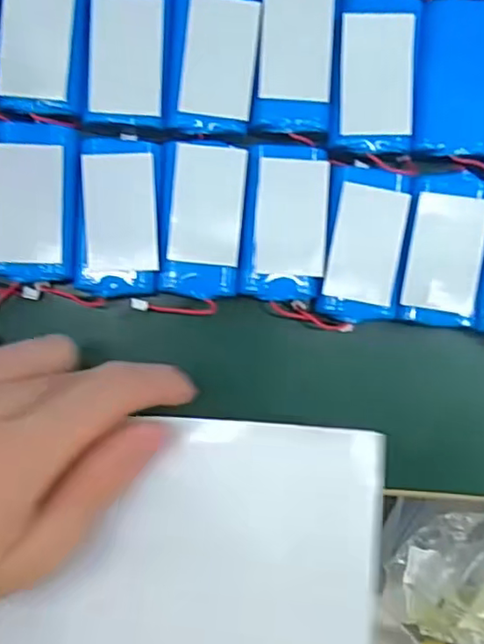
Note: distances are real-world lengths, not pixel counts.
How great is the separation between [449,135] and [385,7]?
0.062 metres

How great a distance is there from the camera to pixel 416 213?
27.4 centimetres

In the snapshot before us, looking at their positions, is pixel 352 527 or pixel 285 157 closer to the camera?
pixel 352 527

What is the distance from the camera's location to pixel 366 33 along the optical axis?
270 mm

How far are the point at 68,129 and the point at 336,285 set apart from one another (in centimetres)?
13.7

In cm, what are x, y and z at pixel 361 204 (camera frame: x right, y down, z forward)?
(5.3, -5.2, 27.2)

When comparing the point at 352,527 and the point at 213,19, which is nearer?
the point at 352,527

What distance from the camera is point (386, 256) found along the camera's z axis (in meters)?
0.275

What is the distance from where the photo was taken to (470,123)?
0.281m

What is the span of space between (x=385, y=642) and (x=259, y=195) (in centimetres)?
30.5

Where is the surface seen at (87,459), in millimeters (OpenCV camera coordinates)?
(-53, 47, 205)

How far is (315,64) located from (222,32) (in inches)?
1.66

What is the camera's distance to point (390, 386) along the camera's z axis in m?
0.309

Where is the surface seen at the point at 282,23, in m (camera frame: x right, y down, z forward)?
(0.017, -0.128, 0.268)

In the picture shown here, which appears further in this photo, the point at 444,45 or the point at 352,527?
the point at 444,45

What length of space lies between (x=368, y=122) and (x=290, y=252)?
6.6 centimetres

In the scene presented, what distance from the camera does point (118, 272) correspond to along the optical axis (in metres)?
0.265

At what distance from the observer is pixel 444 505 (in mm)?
842

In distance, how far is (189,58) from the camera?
26.6cm

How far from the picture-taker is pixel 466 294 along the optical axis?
0.275m

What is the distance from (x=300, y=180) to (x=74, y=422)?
0.471ft
